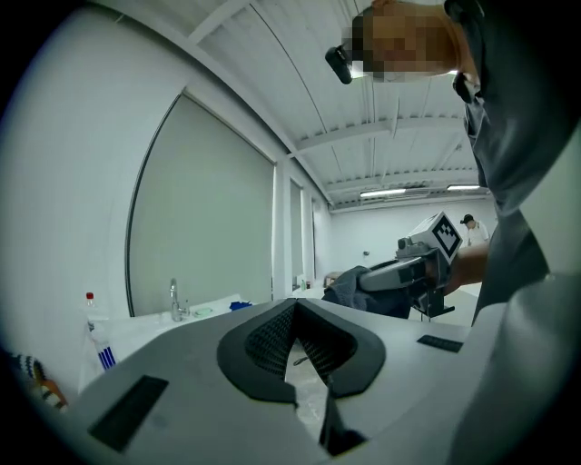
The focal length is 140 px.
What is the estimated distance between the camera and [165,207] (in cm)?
74.5

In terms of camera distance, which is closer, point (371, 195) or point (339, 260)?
point (371, 195)

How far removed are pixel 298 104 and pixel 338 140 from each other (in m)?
0.753

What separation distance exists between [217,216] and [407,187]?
4.307 m

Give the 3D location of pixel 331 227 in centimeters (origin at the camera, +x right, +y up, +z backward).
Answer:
(114.8, 12.8, -394.1)

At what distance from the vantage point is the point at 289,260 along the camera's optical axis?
1916mm

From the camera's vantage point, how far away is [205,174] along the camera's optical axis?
3.420 ft

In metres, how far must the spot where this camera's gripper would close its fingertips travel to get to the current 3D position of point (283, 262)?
1.749

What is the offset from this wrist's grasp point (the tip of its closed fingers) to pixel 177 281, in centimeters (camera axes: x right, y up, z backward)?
(-83.3, -30.0, -66.7)

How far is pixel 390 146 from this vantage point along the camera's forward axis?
68.18 inches

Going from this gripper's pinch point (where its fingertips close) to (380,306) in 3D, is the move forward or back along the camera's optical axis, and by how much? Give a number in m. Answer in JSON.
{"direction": "forward", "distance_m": 0.049}

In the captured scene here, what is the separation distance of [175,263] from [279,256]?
125.3cm

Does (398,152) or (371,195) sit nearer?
(398,152)

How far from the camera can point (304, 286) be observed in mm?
2469

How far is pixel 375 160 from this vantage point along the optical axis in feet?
7.796

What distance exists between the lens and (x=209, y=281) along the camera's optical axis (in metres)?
1.012

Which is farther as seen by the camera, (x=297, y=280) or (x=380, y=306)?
(x=297, y=280)

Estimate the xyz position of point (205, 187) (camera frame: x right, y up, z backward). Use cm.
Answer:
(-76.1, 38.8, -104.7)

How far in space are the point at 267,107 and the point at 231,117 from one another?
0.508m

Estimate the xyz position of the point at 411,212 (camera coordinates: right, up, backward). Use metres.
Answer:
(3.247, 0.517, -3.034)

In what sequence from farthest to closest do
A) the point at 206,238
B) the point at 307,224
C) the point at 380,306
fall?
the point at 307,224 → the point at 206,238 → the point at 380,306

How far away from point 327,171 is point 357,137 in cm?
128.1

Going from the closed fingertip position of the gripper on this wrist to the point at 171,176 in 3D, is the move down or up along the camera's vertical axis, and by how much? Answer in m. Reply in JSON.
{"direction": "up", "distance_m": 0.460}

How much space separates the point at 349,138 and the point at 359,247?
275.7 cm

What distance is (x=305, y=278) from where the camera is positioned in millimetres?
2643

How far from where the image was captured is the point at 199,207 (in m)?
0.990

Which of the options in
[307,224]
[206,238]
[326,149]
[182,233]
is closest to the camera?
[182,233]
